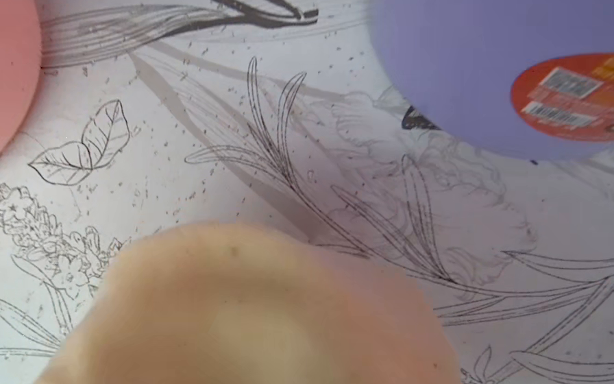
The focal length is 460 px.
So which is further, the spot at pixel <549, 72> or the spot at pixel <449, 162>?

the spot at pixel <449, 162>

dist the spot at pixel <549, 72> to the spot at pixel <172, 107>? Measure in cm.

17.9 cm

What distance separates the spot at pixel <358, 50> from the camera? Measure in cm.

28.3 cm

